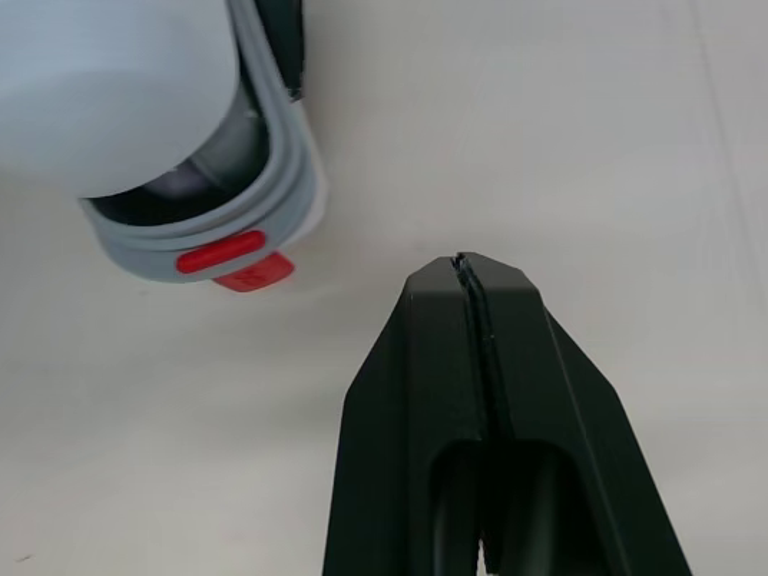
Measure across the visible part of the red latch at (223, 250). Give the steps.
True span ≈ 1.9 cm
Opposite edges: (176, 266), (266, 237)
Span in pixels = √((266 - 176)² + (266 - 237)²) = 95 px
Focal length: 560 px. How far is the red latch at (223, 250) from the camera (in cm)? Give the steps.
Distance = focal length · true span / span in pixels = 560 · 1.9 / 95 = 11.2 cm
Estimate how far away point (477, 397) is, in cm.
6.1
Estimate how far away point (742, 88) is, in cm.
22.2
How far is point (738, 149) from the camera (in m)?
0.217
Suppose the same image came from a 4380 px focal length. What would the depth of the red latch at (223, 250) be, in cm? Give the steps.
Distance = focal length · true span / span in pixels = 4380 · 1.9 / 95 = 87.6 cm
